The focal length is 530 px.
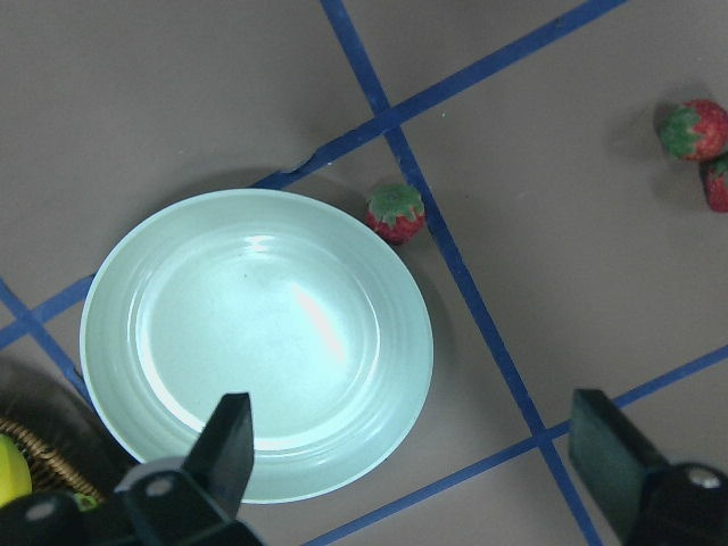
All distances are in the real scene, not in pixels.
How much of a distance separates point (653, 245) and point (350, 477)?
231 millimetres

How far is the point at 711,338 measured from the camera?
0.34 m

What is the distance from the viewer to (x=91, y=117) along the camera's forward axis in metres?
0.27

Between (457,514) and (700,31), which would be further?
(457,514)

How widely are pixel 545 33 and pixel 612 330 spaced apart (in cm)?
18.3

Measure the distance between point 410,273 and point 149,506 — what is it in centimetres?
20.8

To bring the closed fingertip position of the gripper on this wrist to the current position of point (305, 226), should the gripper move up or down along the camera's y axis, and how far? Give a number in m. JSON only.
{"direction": "up", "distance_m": 0.063}

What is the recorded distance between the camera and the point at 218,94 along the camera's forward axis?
273 mm

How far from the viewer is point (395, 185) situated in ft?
0.93

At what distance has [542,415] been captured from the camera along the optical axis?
0.36 meters

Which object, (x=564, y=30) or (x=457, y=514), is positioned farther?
(x=457, y=514)

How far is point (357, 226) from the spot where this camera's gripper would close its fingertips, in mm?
135

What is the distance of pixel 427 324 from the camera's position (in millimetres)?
299

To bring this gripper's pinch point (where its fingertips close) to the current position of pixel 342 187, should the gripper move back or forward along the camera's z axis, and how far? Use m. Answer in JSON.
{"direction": "forward", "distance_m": 0.135}

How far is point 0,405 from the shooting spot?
32.5 centimetres

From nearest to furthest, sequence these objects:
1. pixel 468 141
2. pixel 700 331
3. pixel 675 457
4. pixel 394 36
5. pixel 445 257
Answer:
pixel 394 36
pixel 468 141
pixel 445 257
pixel 700 331
pixel 675 457

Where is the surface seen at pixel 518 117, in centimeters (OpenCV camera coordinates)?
(7.8, -8.3, 28.7)

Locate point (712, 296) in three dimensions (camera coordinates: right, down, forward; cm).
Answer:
(21.3, 1.6, 33.3)

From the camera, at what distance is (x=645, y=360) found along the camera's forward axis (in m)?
0.35

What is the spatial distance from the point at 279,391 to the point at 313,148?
5.83 inches

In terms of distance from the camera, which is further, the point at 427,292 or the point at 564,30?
the point at 427,292

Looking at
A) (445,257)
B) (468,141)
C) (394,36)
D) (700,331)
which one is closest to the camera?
(394,36)

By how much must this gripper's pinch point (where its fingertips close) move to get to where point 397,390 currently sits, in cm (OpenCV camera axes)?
(0.3, 3.3, 16.2)

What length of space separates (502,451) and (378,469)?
85 millimetres

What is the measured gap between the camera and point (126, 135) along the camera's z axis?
27.7 centimetres

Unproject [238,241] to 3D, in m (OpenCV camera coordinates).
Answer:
(-0.074, -0.016, 0.293)

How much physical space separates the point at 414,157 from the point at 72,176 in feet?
0.60
